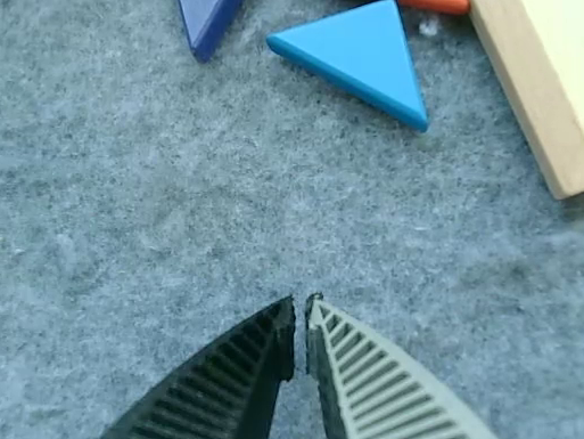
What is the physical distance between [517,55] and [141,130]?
0.095m

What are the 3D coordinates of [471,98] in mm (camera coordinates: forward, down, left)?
(125, -29, -44)

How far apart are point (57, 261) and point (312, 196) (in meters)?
0.072

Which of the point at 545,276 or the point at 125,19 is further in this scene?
the point at 125,19

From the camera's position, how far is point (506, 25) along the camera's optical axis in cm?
11.8

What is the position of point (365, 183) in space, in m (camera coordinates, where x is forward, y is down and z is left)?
(0.128, -0.009, -0.018)

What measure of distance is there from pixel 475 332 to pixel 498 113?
0.173ft

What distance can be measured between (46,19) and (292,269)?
0.099m

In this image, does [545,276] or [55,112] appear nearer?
[545,276]

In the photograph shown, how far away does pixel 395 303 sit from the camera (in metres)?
0.124

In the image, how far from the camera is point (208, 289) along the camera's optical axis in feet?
0.436

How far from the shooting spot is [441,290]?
0.401 ft

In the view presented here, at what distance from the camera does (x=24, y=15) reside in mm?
150

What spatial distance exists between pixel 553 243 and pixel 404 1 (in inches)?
2.65

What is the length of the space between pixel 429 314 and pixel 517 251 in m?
0.025

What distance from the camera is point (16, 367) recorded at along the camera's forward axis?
141 mm

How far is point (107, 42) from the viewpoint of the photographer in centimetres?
14.4

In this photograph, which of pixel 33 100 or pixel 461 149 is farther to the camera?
pixel 33 100

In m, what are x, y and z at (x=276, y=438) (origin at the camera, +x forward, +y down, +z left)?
(0.127, 0.054, 0.004)

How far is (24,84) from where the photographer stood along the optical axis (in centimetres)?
14.8

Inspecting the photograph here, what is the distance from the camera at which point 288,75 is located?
134 millimetres
